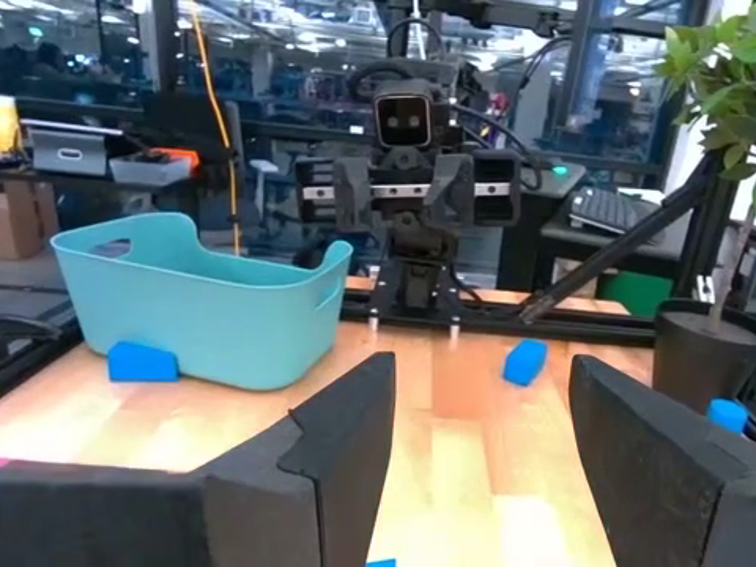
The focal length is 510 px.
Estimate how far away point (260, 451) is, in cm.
6.4
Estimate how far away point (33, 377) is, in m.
0.471
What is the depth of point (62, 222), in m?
3.203
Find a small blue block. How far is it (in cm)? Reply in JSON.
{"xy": [140, 363], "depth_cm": 48.1}
